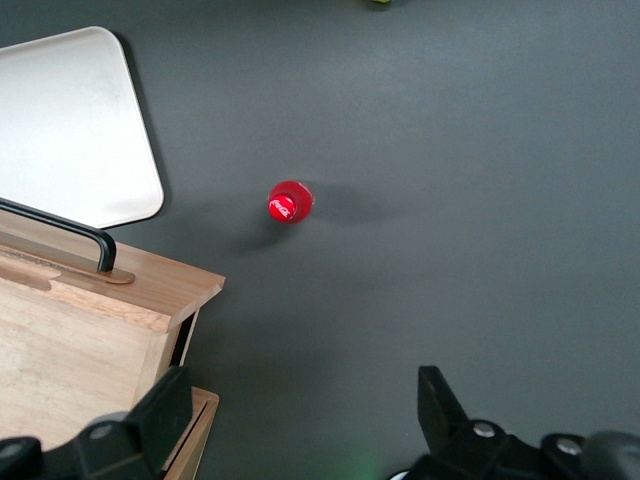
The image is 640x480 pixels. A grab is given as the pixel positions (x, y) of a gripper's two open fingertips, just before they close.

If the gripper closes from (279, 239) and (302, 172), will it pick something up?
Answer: Yes

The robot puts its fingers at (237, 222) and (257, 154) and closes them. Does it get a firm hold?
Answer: No

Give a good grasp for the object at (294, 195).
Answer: [[275, 181], [307, 223]]

